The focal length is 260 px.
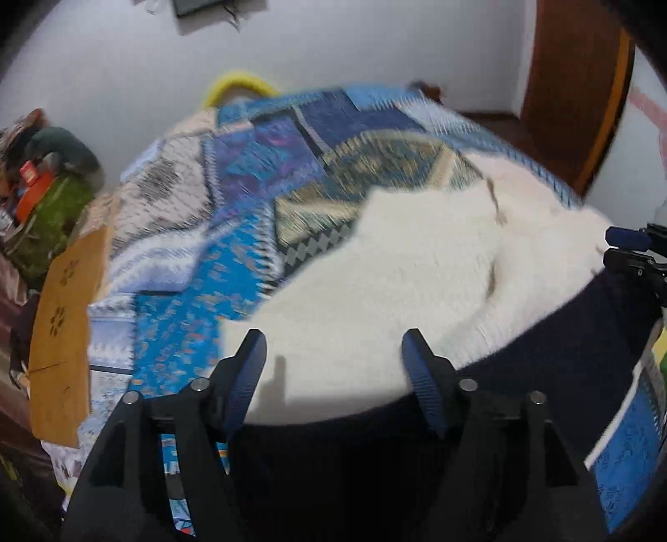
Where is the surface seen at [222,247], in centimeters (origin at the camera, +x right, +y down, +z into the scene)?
(-11.9, -2.3, 25.5)

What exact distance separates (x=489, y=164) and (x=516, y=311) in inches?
8.38

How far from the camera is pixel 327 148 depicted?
36.8cm

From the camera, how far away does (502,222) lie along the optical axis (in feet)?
0.585

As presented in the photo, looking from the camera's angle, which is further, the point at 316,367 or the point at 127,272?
the point at 127,272

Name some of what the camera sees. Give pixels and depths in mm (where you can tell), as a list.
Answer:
- brown wooden board (67,334)
- blue patterned bedspread (234,267): 231 mm
- dark navy garment (500,388)
- white fluffy knitted garment (400,267): 173 mm
- wooden door (575,84)

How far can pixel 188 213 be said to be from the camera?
38.0 centimetres

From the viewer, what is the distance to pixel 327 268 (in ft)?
0.587

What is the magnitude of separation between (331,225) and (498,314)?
0.152m

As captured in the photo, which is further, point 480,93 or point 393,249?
point 480,93

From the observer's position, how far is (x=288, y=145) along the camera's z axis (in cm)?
41.5

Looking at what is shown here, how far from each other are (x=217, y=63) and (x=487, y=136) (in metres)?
1.174

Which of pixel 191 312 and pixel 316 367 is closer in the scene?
pixel 316 367

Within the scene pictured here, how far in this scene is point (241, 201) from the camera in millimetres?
346

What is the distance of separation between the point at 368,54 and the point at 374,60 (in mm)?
54

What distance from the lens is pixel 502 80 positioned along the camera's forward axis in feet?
4.091

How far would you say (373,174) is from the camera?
26.6 centimetres

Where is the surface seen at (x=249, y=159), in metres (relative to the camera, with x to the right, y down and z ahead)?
(-0.146, -0.186, 0.395)
